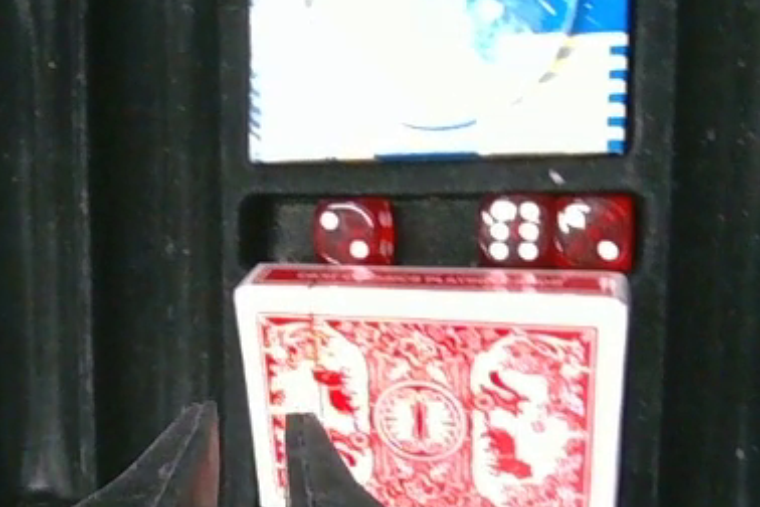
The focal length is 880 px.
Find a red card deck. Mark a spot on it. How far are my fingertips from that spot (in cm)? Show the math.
Where the fingertips would meet: pixel (247, 427), depth ≈ 14.9 cm
Red card deck: pixel (451, 367), depth ≈ 20.4 cm
Ahead = object depth - fingertip depth = 20.4 - 14.9 = 5.5 cm
Right of the fingertips ≈ 4.6 cm
Down from the fingertips ≈ -0.7 cm
Total distance = sqrt(ahead^2 + right^2 + down^2) = sqrt(5.5^2 + 4.6^2 + (-0.7)^2) = 7.2 cm
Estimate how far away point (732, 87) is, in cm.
20.3
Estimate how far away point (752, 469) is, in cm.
21.2
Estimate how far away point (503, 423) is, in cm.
20.7
